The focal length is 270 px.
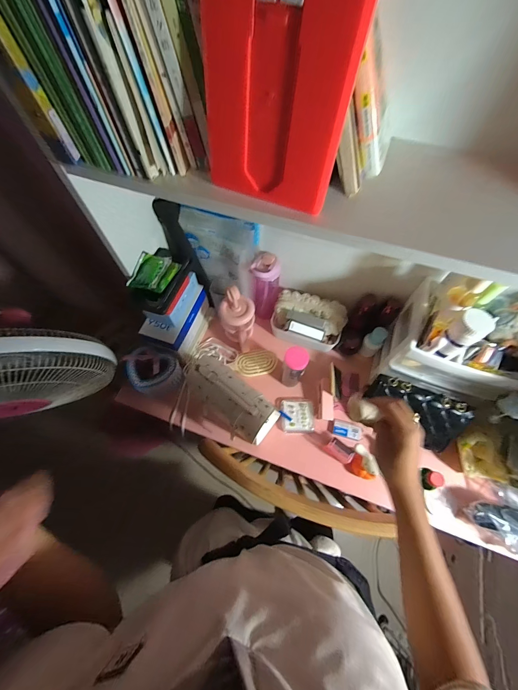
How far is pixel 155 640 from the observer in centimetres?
20.6

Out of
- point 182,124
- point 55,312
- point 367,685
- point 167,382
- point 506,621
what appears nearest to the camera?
point 367,685

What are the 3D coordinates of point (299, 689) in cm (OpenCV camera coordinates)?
(2.6, 22.2, 17.4)

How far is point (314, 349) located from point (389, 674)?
62.6cm

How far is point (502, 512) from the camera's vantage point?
1.779 feet

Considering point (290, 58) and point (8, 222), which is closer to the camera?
point (290, 58)

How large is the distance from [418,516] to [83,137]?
2.059 ft

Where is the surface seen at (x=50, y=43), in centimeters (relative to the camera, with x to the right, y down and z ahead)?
(-20.1, -29.1, 26.0)

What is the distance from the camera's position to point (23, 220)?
1.109 meters

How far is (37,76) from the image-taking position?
29.3 centimetres

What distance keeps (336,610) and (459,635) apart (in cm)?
17.5

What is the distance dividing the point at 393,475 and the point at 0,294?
5.576ft

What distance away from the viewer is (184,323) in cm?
67.8

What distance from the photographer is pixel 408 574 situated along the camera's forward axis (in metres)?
0.323

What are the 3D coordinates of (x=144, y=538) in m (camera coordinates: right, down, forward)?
(-0.529, 0.892, 1.244)

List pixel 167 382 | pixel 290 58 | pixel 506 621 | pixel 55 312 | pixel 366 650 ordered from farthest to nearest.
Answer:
pixel 55 312 > pixel 506 621 > pixel 167 382 > pixel 290 58 > pixel 366 650

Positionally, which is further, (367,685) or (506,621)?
(506,621)

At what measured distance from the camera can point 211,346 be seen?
0.793m

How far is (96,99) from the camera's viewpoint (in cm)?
29.2

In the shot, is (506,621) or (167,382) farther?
(506,621)

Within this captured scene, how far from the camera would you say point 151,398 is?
73.3 cm

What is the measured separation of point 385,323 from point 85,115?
0.696 metres

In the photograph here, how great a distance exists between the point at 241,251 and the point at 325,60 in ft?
1.385
